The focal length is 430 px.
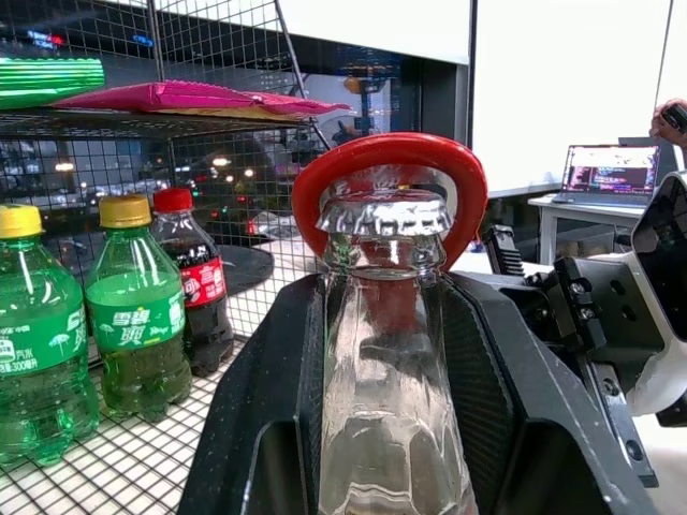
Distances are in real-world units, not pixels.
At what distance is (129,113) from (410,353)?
184 millimetres

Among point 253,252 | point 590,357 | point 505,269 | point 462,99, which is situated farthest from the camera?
point 462,99

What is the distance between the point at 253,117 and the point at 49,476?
0.254 m

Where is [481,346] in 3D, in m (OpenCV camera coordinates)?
(0.022, 0.015, 0.070)

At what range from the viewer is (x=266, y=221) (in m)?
0.740

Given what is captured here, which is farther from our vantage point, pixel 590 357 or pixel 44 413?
pixel 44 413

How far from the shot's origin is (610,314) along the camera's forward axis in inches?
5.80

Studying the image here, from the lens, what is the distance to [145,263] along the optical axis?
27.9cm

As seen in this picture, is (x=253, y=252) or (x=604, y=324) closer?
(x=604, y=324)

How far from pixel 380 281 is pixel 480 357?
1.00 inches

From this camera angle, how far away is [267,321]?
7.9 cm

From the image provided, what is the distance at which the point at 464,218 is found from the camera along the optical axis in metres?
0.097

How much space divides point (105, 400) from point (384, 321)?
11.41 inches

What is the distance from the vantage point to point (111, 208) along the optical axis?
263mm

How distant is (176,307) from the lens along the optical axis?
29.3 centimetres

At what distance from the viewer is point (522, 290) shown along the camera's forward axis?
0.542 feet

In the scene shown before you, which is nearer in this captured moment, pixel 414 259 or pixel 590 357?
pixel 414 259

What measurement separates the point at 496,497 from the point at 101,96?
20.8 cm

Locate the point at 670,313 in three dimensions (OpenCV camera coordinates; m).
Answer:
(0.110, 0.020, 0.144)

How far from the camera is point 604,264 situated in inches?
6.31

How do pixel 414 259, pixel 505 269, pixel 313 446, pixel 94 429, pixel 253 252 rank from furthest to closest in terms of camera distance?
1. pixel 253 252
2. pixel 94 429
3. pixel 505 269
4. pixel 414 259
5. pixel 313 446

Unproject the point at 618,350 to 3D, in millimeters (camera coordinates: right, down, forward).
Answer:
(91, 32, 141)

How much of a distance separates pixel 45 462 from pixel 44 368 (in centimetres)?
6.5
